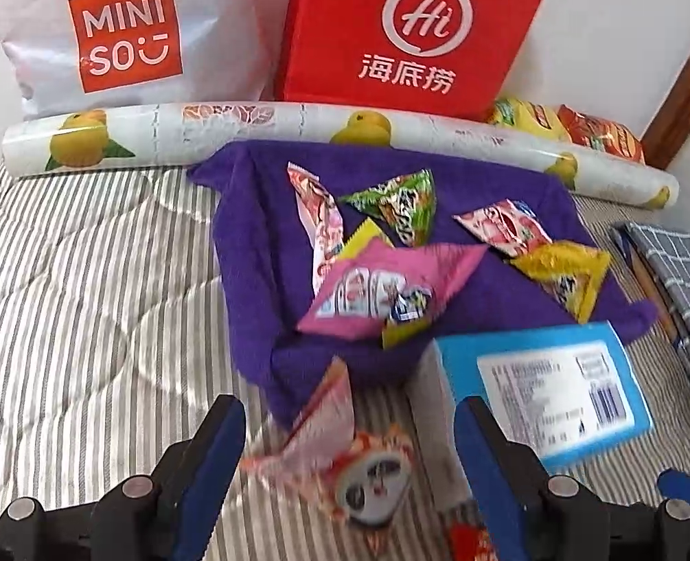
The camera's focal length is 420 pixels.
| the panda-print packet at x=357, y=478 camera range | 7in |
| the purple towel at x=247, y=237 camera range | 11in |
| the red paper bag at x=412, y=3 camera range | 12in |
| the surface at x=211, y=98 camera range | 13in |
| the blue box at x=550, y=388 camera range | 9in |
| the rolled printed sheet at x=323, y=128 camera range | 14in |
